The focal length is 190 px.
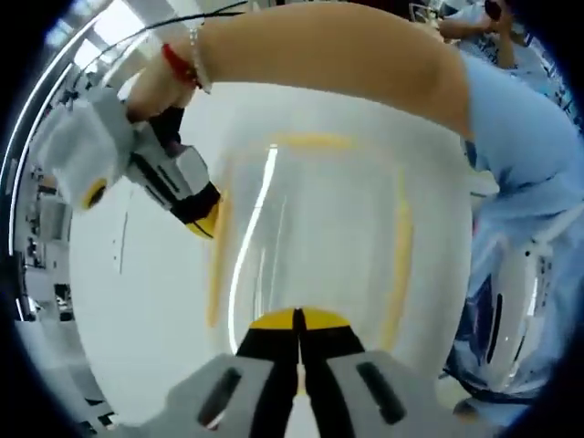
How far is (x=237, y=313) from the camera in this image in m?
0.19

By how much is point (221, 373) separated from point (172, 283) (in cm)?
22.8

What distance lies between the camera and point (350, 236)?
0.19 m

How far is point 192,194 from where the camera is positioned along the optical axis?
0.387 feet

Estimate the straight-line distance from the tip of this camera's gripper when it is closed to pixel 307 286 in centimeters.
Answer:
6.5

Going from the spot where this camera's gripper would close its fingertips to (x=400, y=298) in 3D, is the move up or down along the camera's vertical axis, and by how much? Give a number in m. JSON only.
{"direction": "down", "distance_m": 0.034}

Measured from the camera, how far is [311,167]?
0.21 meters

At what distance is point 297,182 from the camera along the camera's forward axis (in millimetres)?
206

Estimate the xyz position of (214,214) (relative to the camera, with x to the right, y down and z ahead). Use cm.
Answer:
(-6.4, -0.2, 14.1)

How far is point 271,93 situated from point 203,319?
32.3cm

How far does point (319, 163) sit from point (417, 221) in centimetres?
12.5

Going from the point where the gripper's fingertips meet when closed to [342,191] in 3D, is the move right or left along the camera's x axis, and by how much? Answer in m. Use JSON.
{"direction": "right", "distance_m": 0.050}

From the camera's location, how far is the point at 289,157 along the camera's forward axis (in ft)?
0.70

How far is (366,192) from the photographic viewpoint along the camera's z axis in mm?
192

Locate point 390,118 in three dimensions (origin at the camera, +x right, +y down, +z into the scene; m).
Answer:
(0.119, -0.128, 0.201)

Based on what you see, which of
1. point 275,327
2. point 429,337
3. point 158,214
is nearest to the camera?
point 275,327

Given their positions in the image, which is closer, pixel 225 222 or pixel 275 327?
pixel 275 327

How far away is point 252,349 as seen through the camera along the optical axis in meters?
0.06

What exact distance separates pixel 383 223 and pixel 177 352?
33.4cm

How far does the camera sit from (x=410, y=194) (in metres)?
0.18

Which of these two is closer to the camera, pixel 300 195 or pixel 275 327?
pixel 275 327

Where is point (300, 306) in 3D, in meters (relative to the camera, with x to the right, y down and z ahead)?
(0.004, 0.090, 0.183)

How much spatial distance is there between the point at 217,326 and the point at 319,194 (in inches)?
7.73

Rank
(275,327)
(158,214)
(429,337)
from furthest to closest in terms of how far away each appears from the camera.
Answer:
(158,214) > (429,337) > (275,327)

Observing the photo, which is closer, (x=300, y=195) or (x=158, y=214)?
(x=300, y=195)

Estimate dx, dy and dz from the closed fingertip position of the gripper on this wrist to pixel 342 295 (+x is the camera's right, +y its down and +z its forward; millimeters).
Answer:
(48, 27, 54)

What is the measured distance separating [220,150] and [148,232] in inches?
6.78
